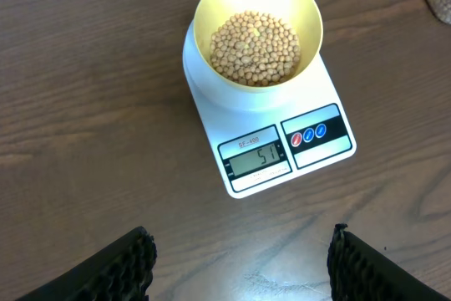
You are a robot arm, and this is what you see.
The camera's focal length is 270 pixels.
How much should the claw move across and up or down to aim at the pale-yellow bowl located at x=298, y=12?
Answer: right: 5.4cm / up: 7.8cm
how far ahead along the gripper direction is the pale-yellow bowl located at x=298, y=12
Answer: ~23.5cm
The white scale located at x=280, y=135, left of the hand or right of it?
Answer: right
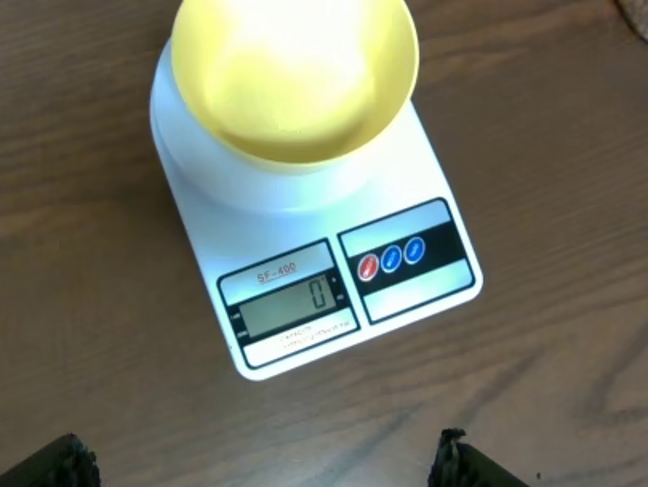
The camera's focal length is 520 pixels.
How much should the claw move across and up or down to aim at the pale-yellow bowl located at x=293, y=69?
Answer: right: 1.4cm / up: 5.5cm
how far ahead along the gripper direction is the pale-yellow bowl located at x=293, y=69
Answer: ~23.9cm
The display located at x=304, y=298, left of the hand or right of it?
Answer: right
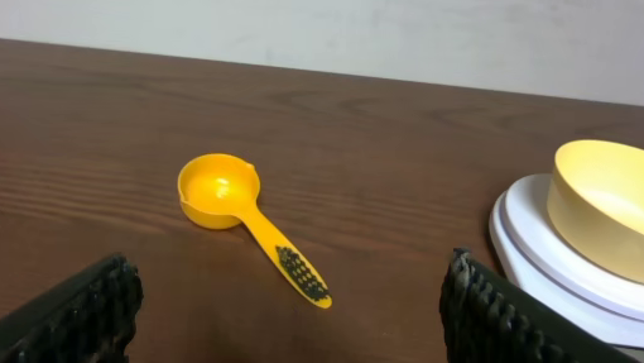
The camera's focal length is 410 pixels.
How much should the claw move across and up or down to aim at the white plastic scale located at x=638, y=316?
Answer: right: 21.5cm / down: 14.1cm
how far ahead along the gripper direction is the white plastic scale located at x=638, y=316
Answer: ~10.8cm
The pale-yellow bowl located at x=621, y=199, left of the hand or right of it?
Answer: right
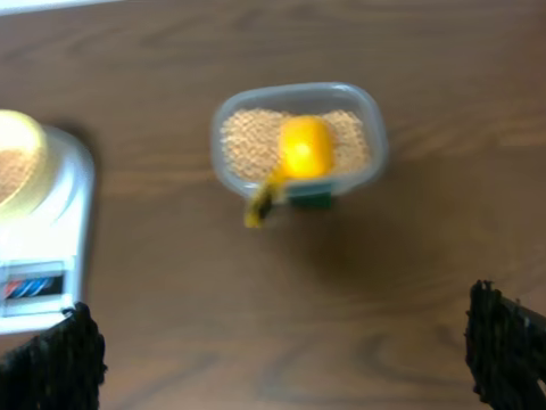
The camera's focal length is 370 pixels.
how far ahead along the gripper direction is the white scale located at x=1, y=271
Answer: ~22.4cm
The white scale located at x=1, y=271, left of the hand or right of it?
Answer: left
